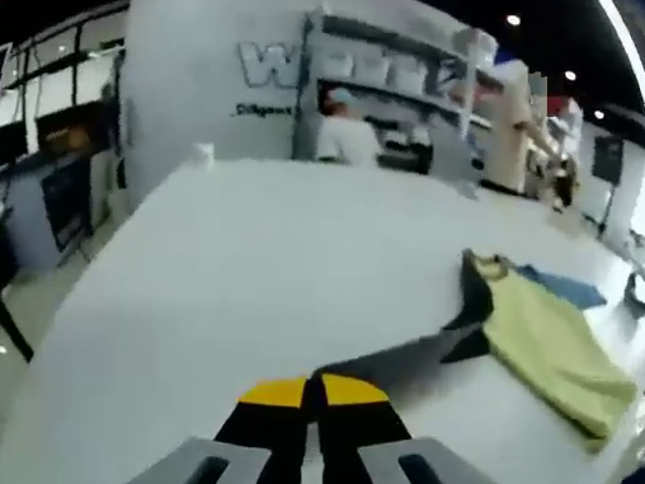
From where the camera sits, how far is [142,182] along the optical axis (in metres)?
2.204

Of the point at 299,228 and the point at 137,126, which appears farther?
the point at 137,126

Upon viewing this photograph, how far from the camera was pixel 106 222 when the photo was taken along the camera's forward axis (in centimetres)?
198.2

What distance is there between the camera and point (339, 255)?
1.410 feet

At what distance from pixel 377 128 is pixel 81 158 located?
2782 mm

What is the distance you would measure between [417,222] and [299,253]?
13.26 inches

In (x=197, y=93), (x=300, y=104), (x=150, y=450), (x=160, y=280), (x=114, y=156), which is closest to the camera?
(x=150, y=450)

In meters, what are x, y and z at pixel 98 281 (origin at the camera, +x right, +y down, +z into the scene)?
(-0.311, 0.051, 0.278)

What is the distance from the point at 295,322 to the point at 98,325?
0.234 m

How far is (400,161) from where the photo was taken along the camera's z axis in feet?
7.319

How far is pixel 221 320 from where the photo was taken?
10.68 inches

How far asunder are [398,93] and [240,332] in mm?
2374

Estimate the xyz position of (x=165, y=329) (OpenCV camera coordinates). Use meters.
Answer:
(-0.166, 0.092, 0.241)

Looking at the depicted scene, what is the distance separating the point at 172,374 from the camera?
0.648 ft

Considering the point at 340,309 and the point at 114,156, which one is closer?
the point at 340,309

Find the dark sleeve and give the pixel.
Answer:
[399, 361]

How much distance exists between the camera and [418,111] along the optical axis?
2.701m

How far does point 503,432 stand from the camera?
173 millimetres
